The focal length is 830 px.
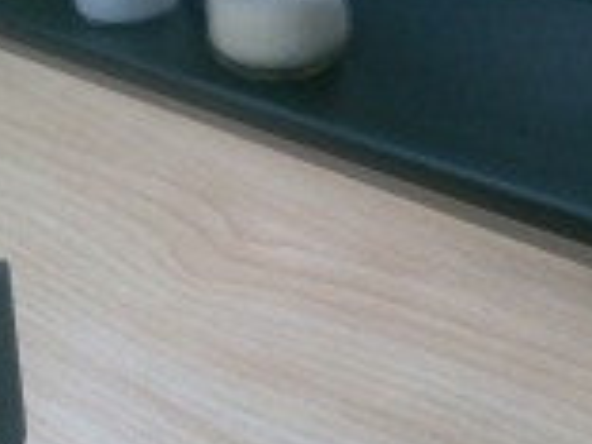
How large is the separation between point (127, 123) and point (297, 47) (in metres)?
0.086

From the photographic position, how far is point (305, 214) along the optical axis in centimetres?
32.8

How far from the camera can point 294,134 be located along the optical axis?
365 millimetres

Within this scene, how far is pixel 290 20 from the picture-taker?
36.5 centimetres

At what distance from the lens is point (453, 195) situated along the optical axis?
0.333 metres

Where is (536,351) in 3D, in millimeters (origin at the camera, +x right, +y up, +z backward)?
(78, -42, -267)

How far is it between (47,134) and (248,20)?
0.105 m

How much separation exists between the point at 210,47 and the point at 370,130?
0.326 ft

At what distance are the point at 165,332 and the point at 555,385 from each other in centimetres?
12.7

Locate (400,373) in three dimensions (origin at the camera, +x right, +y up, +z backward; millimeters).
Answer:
(33, -48, -261)

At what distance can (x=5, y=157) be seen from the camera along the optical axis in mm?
362

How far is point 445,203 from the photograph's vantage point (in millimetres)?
334

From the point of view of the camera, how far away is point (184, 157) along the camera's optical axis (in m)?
0.361

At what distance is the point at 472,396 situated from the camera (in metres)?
0.253

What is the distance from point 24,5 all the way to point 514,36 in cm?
26.5

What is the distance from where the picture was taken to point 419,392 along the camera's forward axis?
0.255m

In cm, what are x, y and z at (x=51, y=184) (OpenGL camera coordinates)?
(-10.3, 1.6, -34.6)
